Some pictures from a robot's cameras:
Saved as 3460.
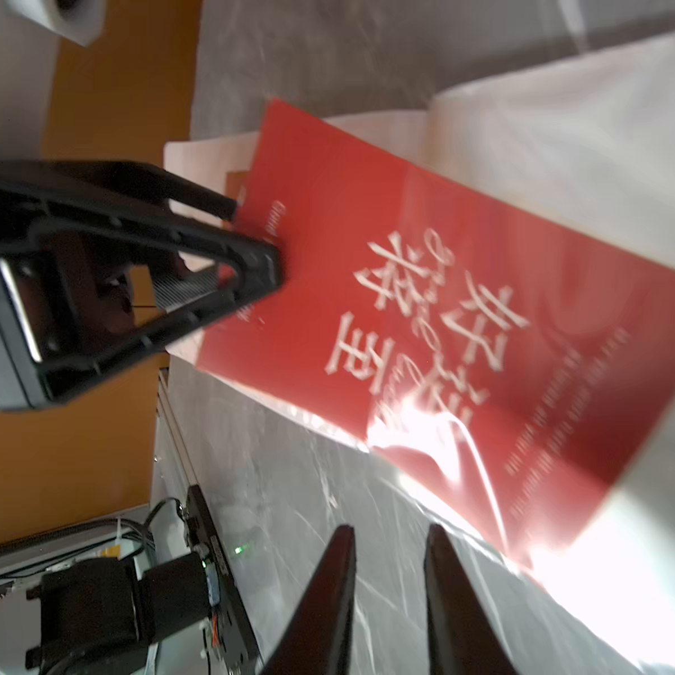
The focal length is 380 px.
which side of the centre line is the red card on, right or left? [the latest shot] right
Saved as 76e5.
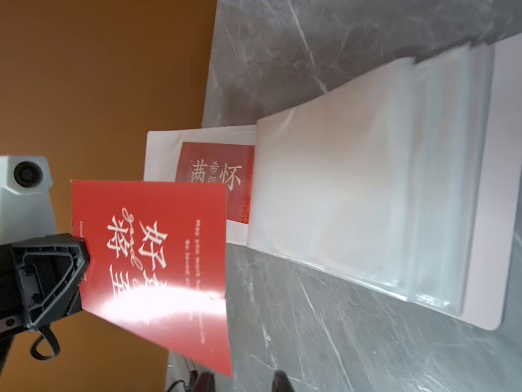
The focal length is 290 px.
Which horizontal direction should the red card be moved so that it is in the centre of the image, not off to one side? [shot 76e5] right
